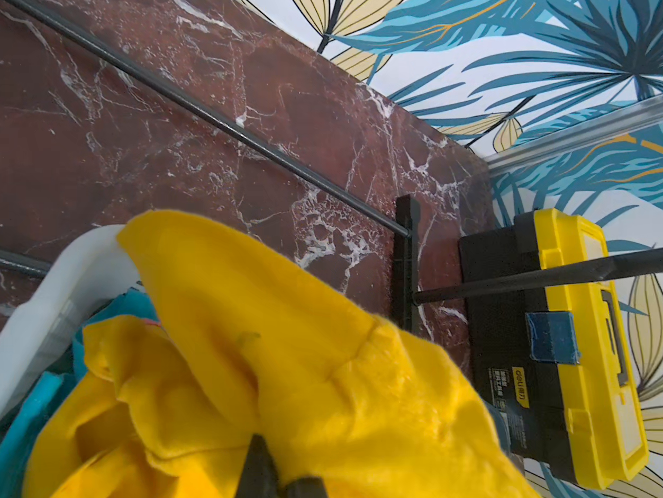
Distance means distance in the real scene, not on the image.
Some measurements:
The segment joining the spot at [245, 494] and the spot at [154, 129] has a length of 33.2 centimetres.
Along the camera's viewing axis, the spot at [298, 42] is 48.0 centimetres out.
Behind the spot at [82, 90], at a greater camera distance, sits the spot at [526, 265], by 33.4 centimetres.
The direct distance between the spot at [82, 90] and the spot at [56, 82] works out to 1.9 centimetres.
The z-distance from the camera to the spot at [56, 82] is 26.3 centimetres.
